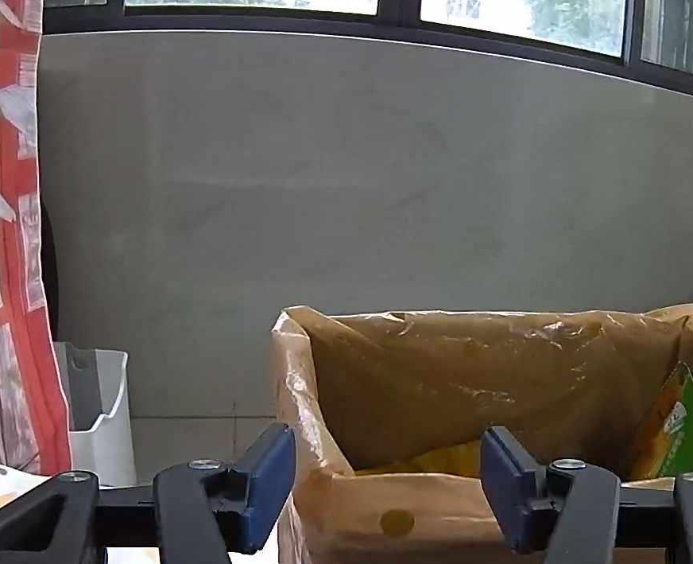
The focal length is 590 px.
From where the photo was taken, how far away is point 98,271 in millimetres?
1380

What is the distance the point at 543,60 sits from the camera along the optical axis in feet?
4.884

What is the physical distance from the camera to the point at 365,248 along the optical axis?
1490 mm

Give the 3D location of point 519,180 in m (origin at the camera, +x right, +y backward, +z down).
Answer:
(0.452, -1.503, -0.268)

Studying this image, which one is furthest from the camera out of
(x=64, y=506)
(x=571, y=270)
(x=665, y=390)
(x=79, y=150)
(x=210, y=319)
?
(x=571, y=270)

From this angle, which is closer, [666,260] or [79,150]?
[79,150]

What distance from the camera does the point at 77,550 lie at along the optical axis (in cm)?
7.1

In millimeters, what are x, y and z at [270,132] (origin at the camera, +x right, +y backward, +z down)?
(-180, -1358, -350)

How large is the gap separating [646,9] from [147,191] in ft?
5.158

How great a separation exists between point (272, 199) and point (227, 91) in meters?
0.280

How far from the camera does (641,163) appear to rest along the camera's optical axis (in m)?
1.546

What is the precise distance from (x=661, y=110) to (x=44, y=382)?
165.9cm

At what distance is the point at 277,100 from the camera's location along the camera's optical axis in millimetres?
1341

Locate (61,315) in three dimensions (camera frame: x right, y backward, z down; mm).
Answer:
(-729, -1394, 81)

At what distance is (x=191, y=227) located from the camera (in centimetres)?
139.5

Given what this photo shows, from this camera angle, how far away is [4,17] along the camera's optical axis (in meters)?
0.523

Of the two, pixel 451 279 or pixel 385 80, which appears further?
pixel 451 279

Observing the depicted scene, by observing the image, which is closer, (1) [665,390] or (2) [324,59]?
(1) [665,390]

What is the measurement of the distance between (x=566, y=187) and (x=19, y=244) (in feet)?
4.427

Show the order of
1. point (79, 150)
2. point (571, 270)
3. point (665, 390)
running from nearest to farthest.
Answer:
point (665, 390) → point (79, 150) → point (571, 270)

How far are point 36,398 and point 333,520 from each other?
2.096ft

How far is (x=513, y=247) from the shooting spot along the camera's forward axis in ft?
5.117

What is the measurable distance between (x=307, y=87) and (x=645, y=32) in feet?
3.624
